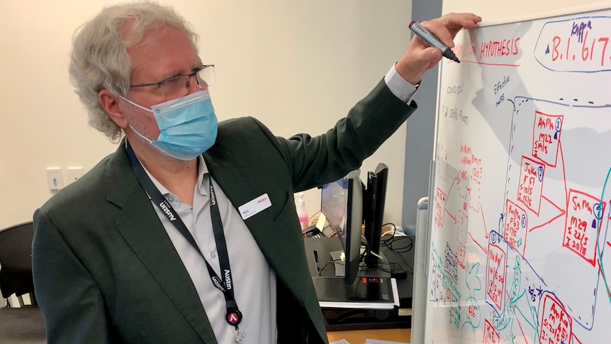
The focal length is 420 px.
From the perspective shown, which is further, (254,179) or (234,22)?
(234,22)

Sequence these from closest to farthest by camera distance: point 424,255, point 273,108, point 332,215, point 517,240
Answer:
point 517,240
point 424,255
point 332,215
point 273,108

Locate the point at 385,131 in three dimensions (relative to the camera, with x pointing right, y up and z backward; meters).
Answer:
(0.21, 0.11, -1.12)

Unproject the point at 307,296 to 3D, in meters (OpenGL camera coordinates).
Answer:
(0.01, -0.33, -1.10)

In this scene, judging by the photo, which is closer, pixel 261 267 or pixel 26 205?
pixel 261 267

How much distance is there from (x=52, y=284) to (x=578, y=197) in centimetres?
98

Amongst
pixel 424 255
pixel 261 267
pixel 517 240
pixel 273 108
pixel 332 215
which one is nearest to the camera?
pixel 517 240

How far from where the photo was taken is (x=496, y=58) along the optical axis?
85 centimetres

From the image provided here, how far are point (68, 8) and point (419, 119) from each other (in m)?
1.88

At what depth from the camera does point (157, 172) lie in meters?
1.02

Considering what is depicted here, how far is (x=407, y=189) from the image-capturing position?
7.75 ft

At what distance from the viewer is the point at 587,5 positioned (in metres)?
0.59

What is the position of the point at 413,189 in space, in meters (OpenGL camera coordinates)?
(0.58, -0.10, -2.25)

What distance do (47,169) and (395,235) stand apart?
193 cm

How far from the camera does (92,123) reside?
1.04m

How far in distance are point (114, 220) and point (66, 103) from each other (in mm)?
1656

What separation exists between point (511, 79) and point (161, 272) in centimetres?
82

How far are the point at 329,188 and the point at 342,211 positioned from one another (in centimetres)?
25

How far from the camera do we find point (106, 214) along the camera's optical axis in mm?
920

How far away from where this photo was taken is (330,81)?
231cm

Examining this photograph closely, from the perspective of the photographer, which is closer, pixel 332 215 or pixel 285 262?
pixel 285 262

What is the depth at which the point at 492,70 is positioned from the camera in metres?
0.86

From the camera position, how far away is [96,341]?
0.87m
